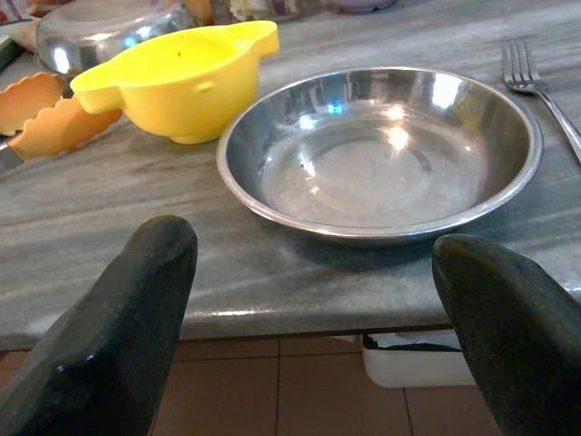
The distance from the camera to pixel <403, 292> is 16.0 cm.
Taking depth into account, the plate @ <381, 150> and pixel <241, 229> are 10.2 cm apart.
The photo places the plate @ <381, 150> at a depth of 23.1 cm.
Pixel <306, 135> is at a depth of 23.8 cm.
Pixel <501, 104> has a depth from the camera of 20.6 cm.
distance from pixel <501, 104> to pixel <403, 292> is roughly 12.6 cm
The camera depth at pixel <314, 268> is 17.4 cm.
